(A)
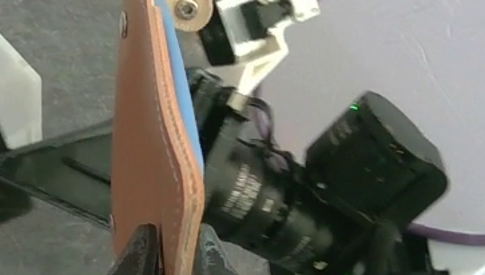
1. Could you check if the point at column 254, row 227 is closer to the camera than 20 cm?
Nope
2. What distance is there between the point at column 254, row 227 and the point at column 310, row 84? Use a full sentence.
The real-world distance between the point at column 254, row 227 and the point at column 310, row 84 is approximately 63.1 cm.
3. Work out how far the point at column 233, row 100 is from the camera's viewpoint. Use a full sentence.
The distance between the lens and the point at column 233, row 100 is 30.3 cm.
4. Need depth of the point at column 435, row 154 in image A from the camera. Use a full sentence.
The point at column 435, row 154 in image A lies at roughly 33.2 cm from the camera.
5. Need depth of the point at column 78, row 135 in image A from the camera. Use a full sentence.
From where the picture was taken, the point at column 78, row 135 in image A is about 29.8 cm away.
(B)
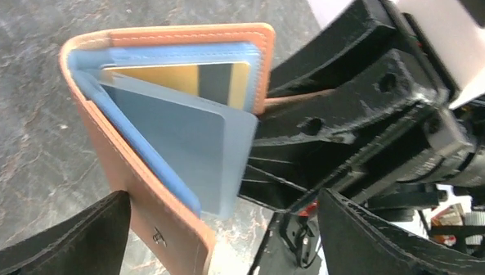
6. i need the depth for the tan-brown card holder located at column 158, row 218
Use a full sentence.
The camera sees the tan-brown card holder located at column 158, row 218 at a depth of 11.7 cm.
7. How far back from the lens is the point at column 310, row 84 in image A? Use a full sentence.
The camera sees the point at column 310, row 84 in image A at a depth of 93.9 cm.
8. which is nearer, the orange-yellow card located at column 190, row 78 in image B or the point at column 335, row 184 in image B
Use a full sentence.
Of the two, the orange-yellow card located at column 190, row 78 in image B and the point at column 335, row 184 in image B, the one nearest the camera is the orange-yellow card located at column 190, row 78 in image B.
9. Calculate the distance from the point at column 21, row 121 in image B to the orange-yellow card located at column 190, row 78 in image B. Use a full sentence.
The segment joining the point at column 21, row 121 in image B and the orange-yellow card located at column 190, row 78 in image B has a length of 14.0 cm.
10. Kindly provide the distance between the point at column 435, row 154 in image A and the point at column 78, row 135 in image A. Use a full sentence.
The distance separating the point at column 435, row 154 in image A and the point at column 78, row 135 in image A is roughly 19.6 cm.
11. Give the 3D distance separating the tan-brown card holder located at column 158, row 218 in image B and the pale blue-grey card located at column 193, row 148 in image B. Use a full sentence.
The tan-brown card holder located at column 158, row 218 in image B and the pale blue-grey card located at column 193, row 148 in image B are 3.4 cm apart.
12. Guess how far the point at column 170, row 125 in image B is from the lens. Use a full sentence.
The depth of the point at column 170, row 125 in image B is 13.2 cm.
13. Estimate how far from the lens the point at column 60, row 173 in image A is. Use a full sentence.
The camera is separated from the point at column 60, row 173 in image A by 29.2 cm.
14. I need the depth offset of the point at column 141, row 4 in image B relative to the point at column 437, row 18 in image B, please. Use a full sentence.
The point at column 141, row 4 in image B sits deeper in the scene than the point at column 437, row 18 in image B, by 15.7 cm.
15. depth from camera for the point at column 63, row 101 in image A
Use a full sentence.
The depth of the point at column 63, row 101 in image A is 57.0 cm.
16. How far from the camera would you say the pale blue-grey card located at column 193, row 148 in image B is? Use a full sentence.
The pale blue-grey card located at column 193, row 148 in image B appears at a camera distance of 14.0 cm.
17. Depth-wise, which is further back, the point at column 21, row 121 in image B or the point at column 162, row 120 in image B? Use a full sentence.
Comparing the point at column 162, row 120 in image B and the point at column 21, row 121 in image B, the more distant object is the point at column 21, row 121 in image B.
